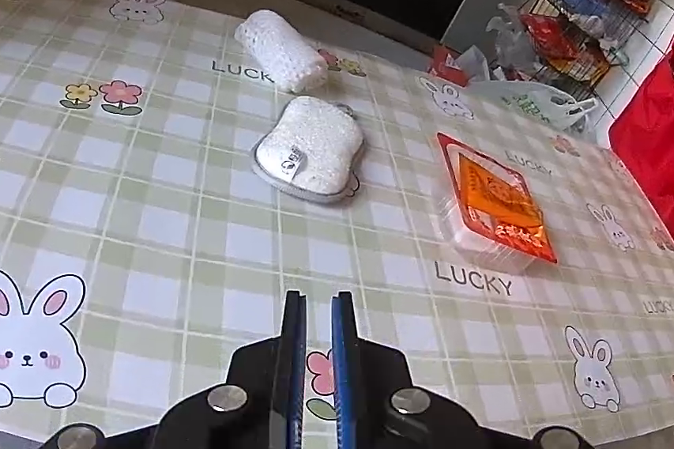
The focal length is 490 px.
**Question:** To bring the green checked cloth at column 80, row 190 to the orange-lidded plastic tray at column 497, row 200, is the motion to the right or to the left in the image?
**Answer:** right

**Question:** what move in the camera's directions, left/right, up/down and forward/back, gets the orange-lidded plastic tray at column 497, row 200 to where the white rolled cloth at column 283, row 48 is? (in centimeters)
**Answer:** left by 20.9cm, up by 16.5cm, forward by 8.5cm

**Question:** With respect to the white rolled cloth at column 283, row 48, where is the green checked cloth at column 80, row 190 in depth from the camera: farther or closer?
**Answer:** closer

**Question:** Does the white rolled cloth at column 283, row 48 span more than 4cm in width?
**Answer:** yes

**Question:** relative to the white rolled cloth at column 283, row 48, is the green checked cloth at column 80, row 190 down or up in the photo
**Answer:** down

